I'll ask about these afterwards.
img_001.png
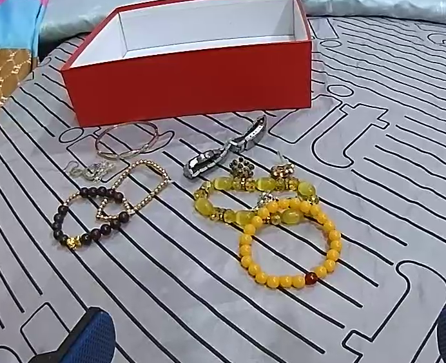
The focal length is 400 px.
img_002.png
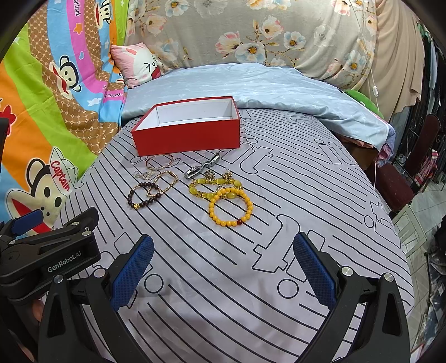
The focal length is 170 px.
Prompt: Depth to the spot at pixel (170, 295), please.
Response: ~16.5 centimeters

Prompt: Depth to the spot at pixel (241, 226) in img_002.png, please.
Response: ~23.2 centimeters

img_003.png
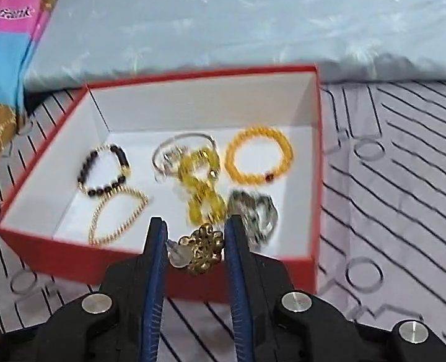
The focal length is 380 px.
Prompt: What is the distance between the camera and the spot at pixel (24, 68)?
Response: ~48.4 centimeters

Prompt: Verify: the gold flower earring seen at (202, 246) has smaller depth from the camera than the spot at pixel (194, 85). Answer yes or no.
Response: yes

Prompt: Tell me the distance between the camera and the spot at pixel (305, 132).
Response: ~34.3 centimeters

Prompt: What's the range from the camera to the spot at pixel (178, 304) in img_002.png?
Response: ~15.8 centimeters

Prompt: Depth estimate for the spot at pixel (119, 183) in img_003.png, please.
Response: ~34.4 centimeters

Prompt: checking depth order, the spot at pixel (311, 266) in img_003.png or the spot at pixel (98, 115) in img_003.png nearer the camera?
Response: the spot at pixel (311, 266) in img_003.png

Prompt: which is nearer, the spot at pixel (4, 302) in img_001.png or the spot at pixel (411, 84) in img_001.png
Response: the spot at pixel (4, 302) in img_001.png

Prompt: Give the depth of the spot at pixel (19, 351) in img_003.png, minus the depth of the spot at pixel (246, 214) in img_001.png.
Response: -19.9 centimeters

